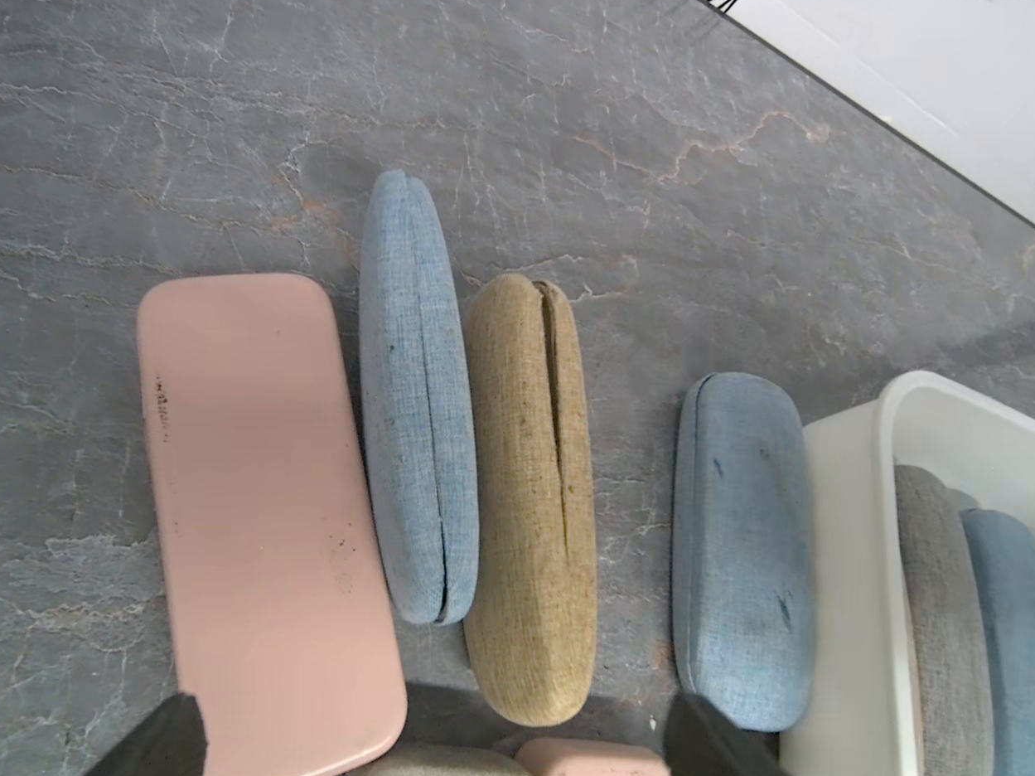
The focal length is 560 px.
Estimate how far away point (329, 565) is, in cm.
19.0
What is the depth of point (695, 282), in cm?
34.1
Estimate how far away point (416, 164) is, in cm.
28.4
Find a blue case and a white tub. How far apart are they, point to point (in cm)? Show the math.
Blue case: at (744, 515), depth ≈ 26.5 cm
White tub: at (993, 453), depth ≈ 32.5 cm
Difference in the image plane ≈ 18.0 cm
Depth difference = 32.5 − 26.5 = 6.0 cm
Distance = √(difference in the image plane² + depth difference²) = √(18.0² + 6.0²) = 19.0 cm
